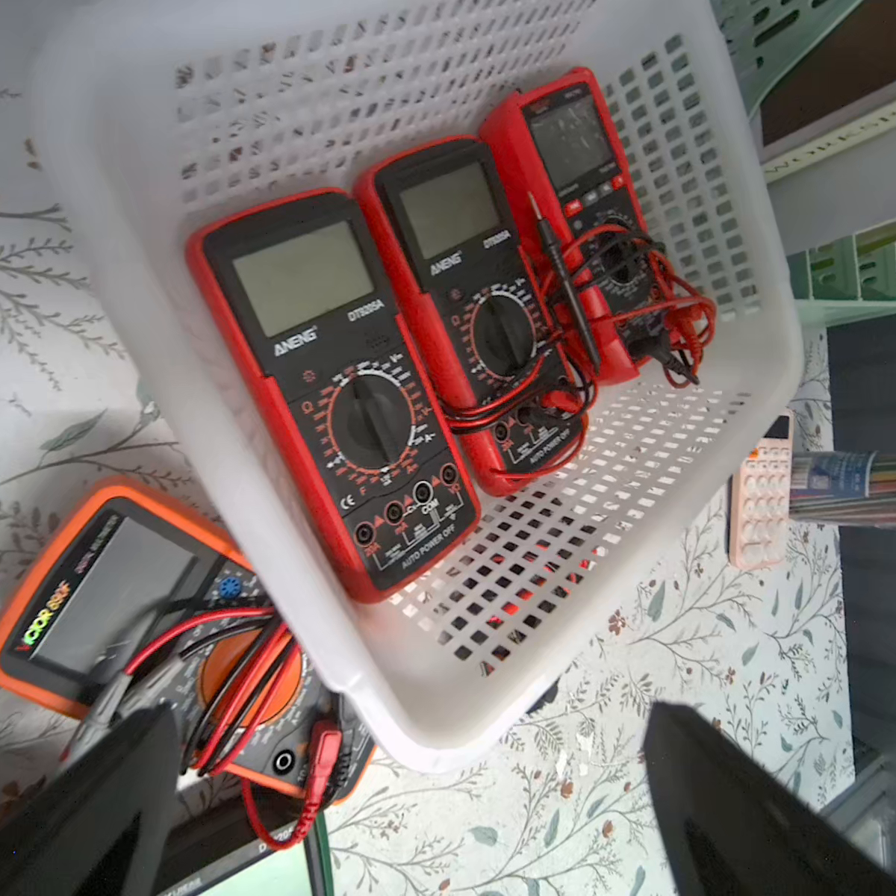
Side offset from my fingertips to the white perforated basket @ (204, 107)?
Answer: 0.070 m to the left
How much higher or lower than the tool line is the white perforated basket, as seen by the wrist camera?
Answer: 0.108 m up
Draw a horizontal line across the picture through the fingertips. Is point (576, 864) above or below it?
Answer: Below
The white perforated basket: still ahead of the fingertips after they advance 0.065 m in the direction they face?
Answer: Yep
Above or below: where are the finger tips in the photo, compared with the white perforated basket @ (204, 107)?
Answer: Below
